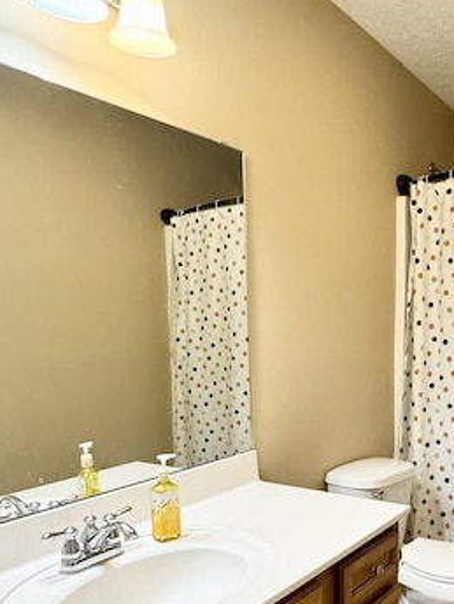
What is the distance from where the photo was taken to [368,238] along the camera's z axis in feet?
8.08

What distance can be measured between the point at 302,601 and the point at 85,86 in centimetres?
126

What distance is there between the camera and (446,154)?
3098mm

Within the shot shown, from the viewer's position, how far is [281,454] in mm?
1937

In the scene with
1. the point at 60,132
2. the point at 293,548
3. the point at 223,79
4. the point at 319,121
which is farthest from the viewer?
the point at 319,121

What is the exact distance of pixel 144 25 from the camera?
1479 millimetres

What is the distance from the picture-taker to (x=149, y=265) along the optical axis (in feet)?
5.38

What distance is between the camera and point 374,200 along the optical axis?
2507 millimetres

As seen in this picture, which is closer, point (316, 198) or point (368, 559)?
point (368, 559)

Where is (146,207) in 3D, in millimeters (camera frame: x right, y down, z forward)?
(-187, -220, 1656)

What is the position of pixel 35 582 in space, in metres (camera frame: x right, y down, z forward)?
(-0.38, 0.57, 1.18)

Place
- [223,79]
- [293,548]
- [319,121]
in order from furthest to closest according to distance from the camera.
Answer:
1. [319,121]
2. [223,79]
3. [293,548]

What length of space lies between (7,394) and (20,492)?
0.70ft

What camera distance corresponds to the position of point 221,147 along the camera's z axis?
1.84m

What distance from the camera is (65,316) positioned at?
1.46 meters

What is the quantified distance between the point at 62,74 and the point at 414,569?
1.79 metres

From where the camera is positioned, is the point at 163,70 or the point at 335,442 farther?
the point at 335,442

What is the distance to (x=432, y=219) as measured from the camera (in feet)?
8.36

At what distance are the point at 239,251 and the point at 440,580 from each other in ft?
4.29

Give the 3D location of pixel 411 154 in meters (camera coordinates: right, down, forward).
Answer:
(0.87, -0.65, 2.77)

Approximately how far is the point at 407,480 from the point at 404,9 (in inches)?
69.3

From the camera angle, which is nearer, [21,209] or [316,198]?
[21,209]

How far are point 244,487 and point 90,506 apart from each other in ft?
1.71
